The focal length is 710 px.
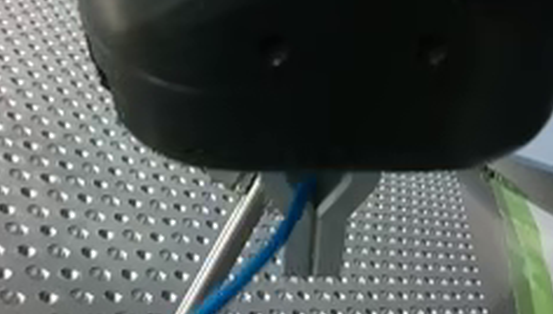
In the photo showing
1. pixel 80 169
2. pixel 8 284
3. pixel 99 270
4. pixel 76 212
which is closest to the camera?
pixel 8 284

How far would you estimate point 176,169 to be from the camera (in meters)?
0.423

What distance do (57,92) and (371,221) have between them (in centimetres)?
22.7

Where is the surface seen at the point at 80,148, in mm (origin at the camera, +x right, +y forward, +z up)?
(-106, 386, 4)

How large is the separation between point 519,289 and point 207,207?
0.865 feet

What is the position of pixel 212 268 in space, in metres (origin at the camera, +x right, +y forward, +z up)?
(-0.018, 0.194, -0.031)

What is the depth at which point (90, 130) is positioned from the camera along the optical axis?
41.5 centimetres

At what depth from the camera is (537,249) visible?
637 millimetres

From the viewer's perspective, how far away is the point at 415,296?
43.6 cm

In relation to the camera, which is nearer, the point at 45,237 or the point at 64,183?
the point at 45,237

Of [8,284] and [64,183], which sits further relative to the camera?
[64,183]

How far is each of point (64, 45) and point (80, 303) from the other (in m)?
0.276

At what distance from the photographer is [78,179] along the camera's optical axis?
0.358 meters

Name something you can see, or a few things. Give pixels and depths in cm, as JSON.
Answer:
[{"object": "plain post", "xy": [216, 256], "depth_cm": 19.3}]

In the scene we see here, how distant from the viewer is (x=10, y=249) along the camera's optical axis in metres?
0.285

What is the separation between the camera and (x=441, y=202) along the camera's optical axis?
24.27 inches

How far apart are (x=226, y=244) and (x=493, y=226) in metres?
0.488

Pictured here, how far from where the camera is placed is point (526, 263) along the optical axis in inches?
23.10
